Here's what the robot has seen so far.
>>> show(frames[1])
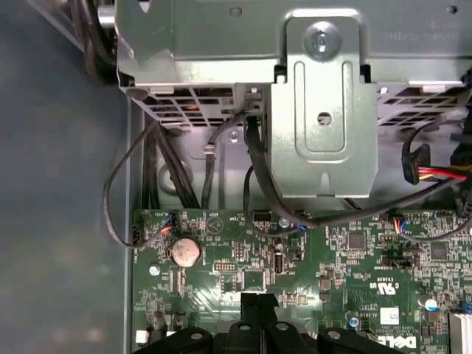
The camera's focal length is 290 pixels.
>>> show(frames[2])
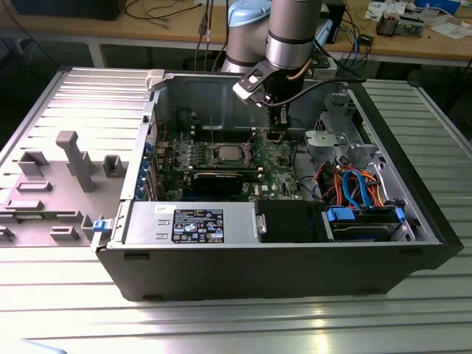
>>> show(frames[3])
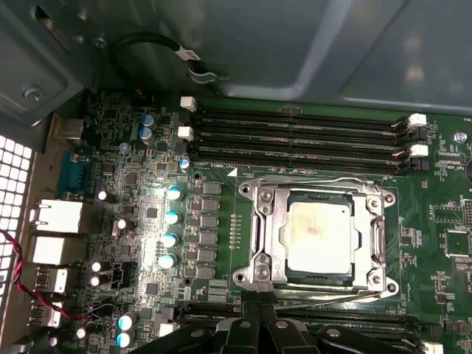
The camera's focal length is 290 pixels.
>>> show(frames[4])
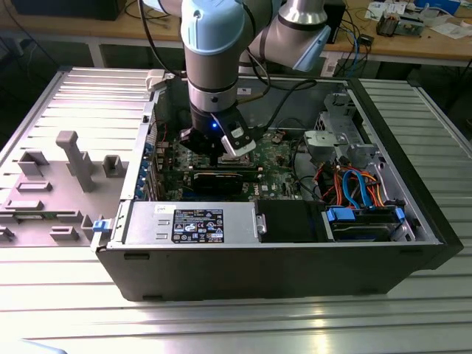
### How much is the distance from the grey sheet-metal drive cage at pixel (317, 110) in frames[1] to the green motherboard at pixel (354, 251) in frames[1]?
12.3 cm

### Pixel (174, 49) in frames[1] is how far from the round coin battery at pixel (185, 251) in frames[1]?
About 13.2 cm, straight-line.

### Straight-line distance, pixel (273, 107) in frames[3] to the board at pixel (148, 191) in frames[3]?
approx 10.1 cm

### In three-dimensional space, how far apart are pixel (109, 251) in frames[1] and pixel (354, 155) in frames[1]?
Around 15.3 cm.

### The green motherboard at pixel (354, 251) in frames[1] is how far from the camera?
Approximately 20.9 cm.

